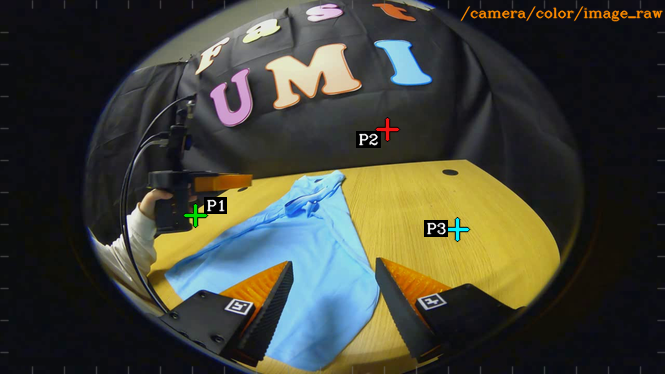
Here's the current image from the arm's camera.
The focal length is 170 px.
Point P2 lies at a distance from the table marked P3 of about 48cm.
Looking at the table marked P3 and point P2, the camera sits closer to the table marked P3.
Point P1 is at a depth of 52cm.
